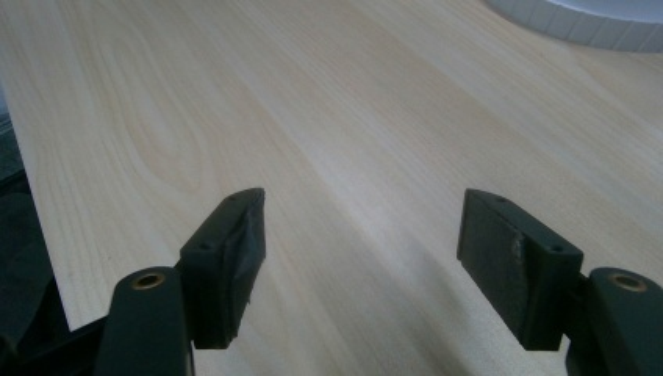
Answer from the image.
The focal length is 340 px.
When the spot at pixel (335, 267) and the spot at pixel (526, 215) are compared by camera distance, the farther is the spot at pixel (335, 267).
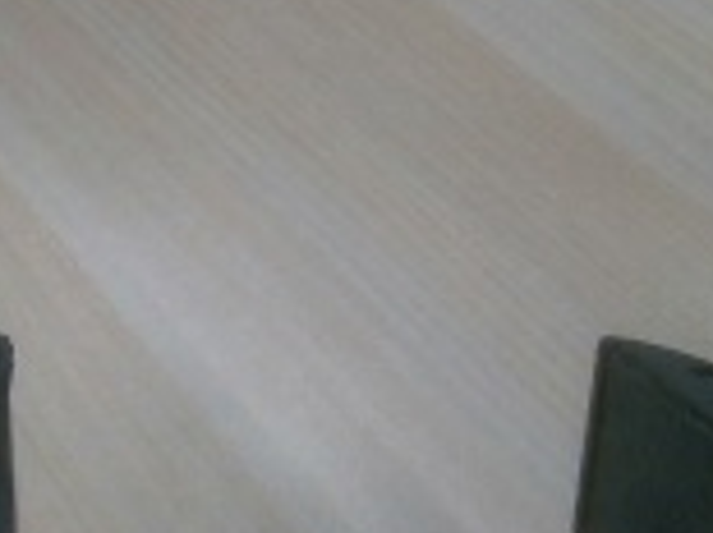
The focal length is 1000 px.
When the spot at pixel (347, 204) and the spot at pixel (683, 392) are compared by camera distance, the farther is the spot at pixel (347, 204).
